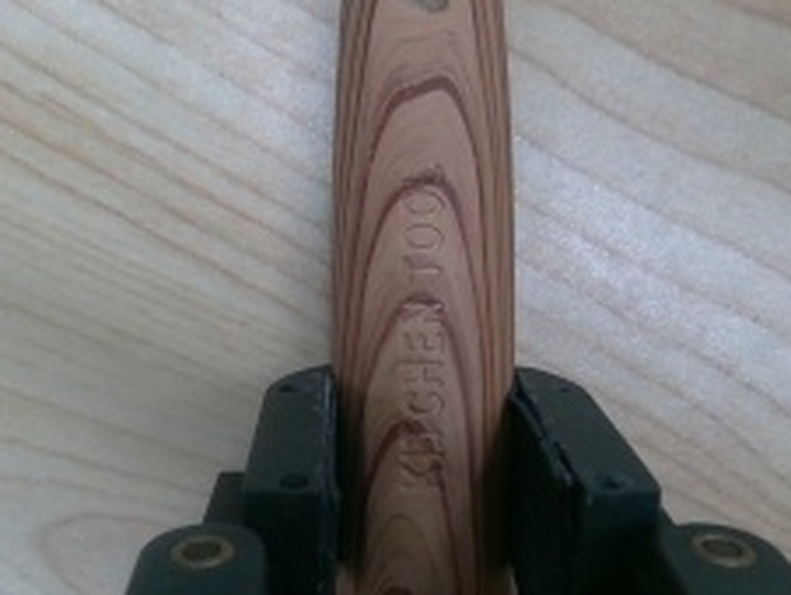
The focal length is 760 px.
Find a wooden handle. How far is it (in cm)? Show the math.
Position in the image: (421, 295)
Endpoints: (337, 371), (512, 371)
Apparent size = 512 - 337 = 175 px
Real size ≈ 2.0 cm
Depth = focal length * real size / apparent size = 760 * 2.0 / 175 = 8.7 cm
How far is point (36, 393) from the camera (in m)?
0.109
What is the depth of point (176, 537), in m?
0.072
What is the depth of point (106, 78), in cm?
10.6
